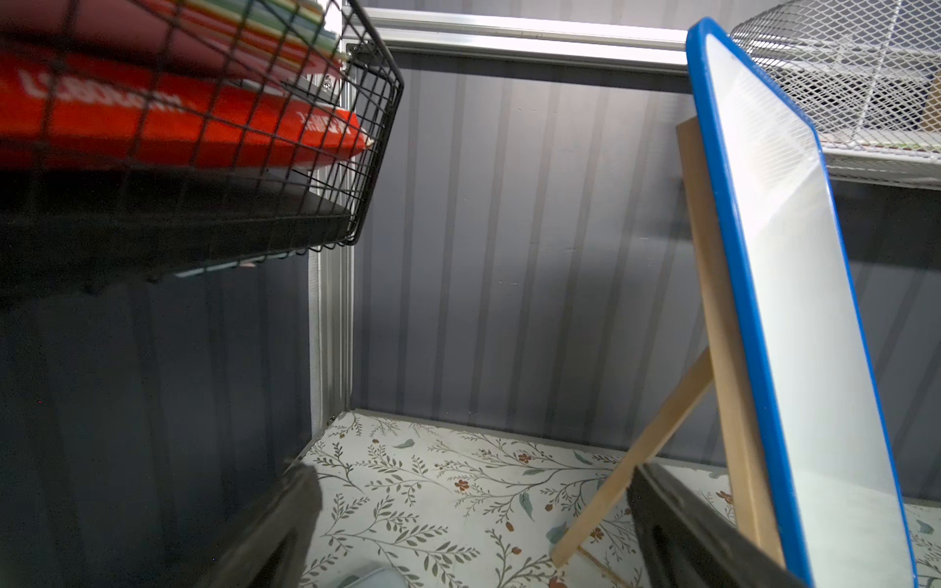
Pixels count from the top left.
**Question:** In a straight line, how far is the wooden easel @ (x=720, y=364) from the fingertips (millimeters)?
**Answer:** 99 mm

